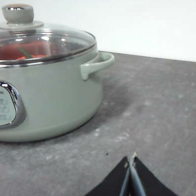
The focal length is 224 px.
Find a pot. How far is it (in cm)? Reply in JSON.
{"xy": [42, 99], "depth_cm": 31.5}
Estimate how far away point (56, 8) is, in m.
0.809
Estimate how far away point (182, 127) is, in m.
0.411
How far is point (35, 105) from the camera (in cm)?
31.5
